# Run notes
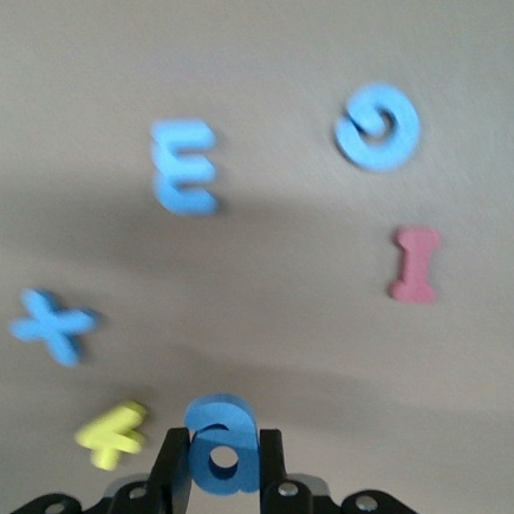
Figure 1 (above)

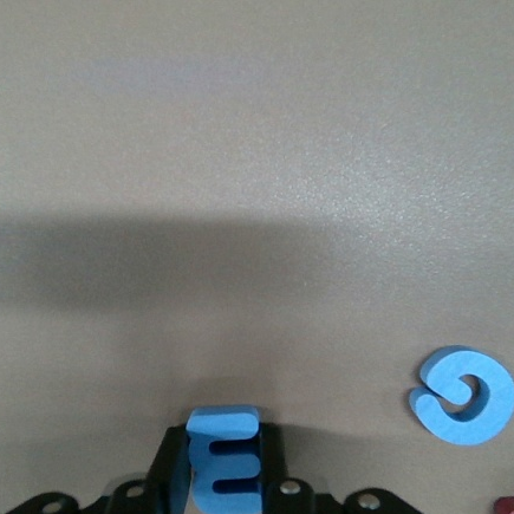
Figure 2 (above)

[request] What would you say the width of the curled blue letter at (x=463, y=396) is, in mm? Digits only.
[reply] 32
